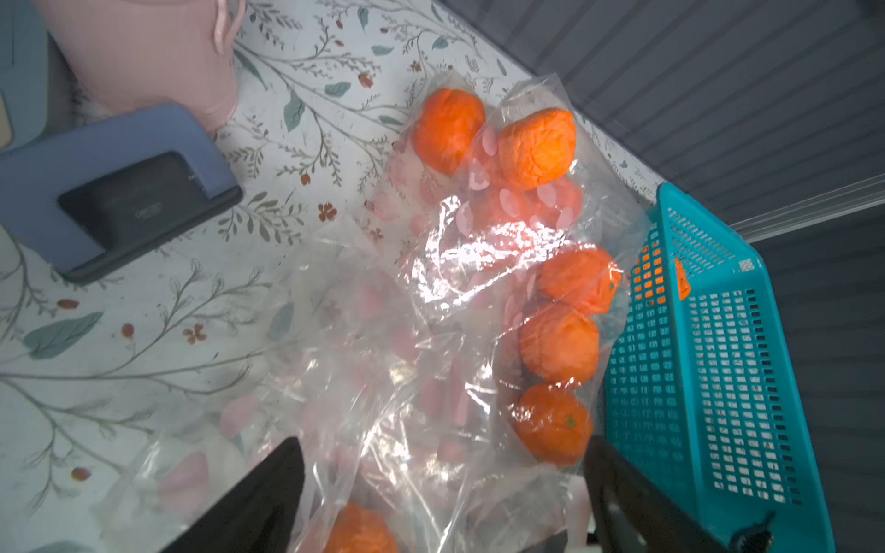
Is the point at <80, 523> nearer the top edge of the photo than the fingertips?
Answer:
no
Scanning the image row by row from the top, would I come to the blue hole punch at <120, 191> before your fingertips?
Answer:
yes
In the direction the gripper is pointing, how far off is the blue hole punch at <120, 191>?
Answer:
~128 mm
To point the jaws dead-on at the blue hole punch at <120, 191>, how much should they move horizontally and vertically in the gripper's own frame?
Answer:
196 mm left, 46 mm up
